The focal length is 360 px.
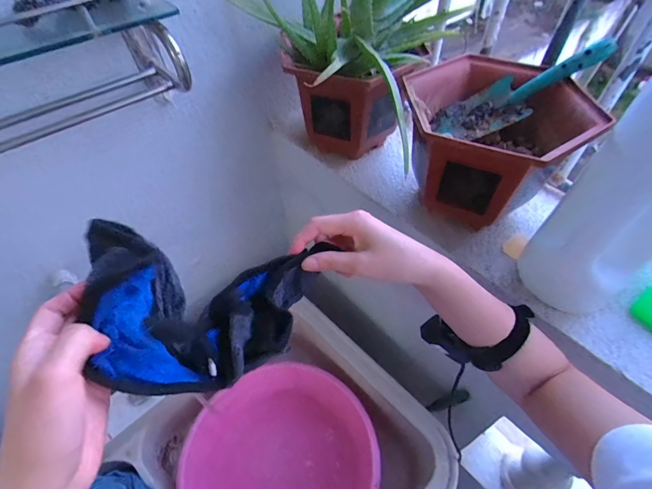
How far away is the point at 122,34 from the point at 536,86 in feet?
1.878

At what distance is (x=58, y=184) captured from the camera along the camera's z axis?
1.827 ft

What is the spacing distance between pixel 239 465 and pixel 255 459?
0.126 feet

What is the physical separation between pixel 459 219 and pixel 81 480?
0.517m

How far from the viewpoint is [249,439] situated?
85.7 cm

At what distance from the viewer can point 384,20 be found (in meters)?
0.539

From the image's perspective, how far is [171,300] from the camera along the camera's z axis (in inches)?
12.97

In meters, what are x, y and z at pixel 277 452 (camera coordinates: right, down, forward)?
(-0.116, 0.498, 0.862)

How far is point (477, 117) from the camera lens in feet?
1.810

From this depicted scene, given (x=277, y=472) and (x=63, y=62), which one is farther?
(x=277, y=472)

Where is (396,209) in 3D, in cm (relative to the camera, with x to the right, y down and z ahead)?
(11.9, -5.9, 60.3)

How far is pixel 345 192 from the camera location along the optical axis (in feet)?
2.232

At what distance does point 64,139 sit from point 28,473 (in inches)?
19.39

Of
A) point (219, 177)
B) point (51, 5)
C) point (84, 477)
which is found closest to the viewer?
point (84, 477)

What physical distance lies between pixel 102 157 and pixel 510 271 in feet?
2.154

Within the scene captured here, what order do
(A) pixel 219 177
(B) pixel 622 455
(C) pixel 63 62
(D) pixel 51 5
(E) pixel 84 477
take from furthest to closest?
(A) pixel 219 177, (C) pixel 63 62, (D) pixel 51 5, (B) pixel 622 455, (E) pixel 84 477

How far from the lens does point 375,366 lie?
2.576 ft

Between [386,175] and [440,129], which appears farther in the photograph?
[386,175]

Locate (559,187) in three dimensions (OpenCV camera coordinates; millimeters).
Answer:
(405, -99, 624)

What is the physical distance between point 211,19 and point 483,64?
42.6 cm

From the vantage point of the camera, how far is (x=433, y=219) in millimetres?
567

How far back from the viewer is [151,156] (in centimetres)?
63.6

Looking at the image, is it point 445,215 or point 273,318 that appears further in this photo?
point 445,215
